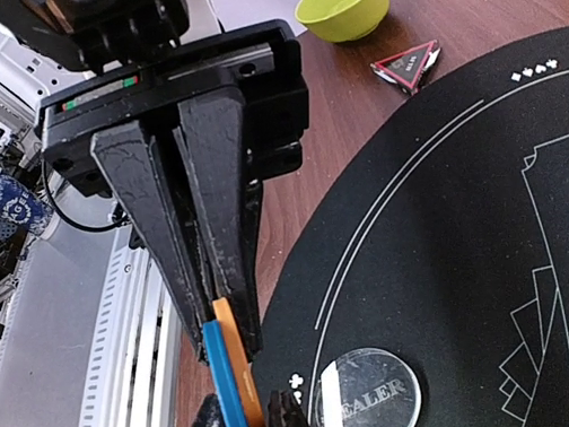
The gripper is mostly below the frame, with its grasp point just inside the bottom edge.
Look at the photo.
Prompt: Quick check: fingertips to the red triangle at (x=410, y=64), along the approach axis, how far in meters? A rough figure will do.
Response: 0.26 metres

Prompt: How far left or right of the fingertips is the red triangle at (x=410, y=64) in meters? A rough figure will do.
Response: right 0.14 metres

